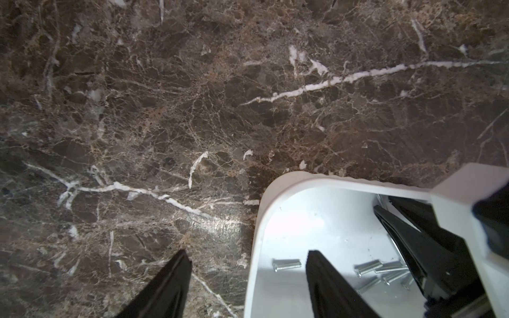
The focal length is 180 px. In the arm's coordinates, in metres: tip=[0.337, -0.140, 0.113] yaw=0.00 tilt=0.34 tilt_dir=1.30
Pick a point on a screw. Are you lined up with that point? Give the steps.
Screw: at (366, 267)
Spot straight below the gripper: (240, 194)
Offset right in the picture ≈ 0.153 m
Offset up in the picture ≈ -0.090 m
Picture right, in the arm's axes = (cos(yaw), sin(yaw)) = (cos(0.00), sin(0.00)) = (1.000, 0.000)
Picture up, in the arm's axes = (-sin(yaw), cos(yaw)) = (0.000, 1.000)
Move = offset right · picture right + offset up · picture up = 0.153 · (1.000, 0.000) + (-0.090) · (0.000, 1.000) = (0.153, -0.090) m
Target = tip + move = (0.337, -0.140) + (0.153, -0.090) = (0.490, -0.230) m
Length of the move = √(0.153² + (-0.090)²) = 0.178 m
Lined up (within 0.02 m)? 0.178 ≥ 0.02, so no
